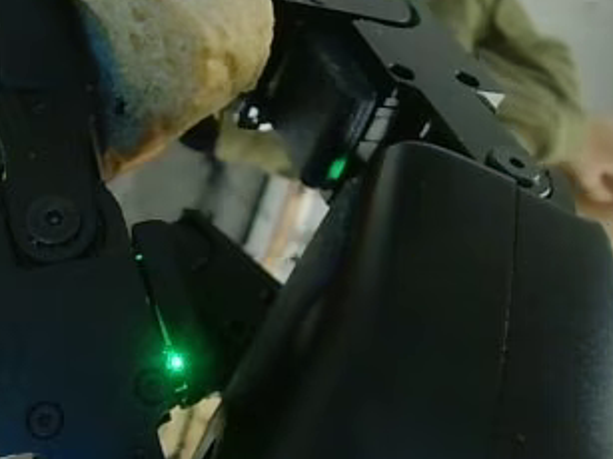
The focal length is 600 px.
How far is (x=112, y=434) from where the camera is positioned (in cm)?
6.9

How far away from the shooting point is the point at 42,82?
0.08m

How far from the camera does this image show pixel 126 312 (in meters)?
0.07

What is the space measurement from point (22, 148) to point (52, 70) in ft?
0.04

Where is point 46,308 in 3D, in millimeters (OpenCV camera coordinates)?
(-33, 10, 72)

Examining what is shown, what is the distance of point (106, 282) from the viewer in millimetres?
74

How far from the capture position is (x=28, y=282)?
7.2 cm

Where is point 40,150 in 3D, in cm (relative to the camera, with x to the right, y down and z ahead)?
(-3.6, -1.1, 7.8)

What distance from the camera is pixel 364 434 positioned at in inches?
2.29

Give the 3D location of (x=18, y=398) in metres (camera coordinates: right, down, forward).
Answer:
(-0.035, 0.020, 0.067)

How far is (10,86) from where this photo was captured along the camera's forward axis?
8.1 centimetres

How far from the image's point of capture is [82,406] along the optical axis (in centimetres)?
6.9

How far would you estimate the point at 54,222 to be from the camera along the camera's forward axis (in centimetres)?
7.6
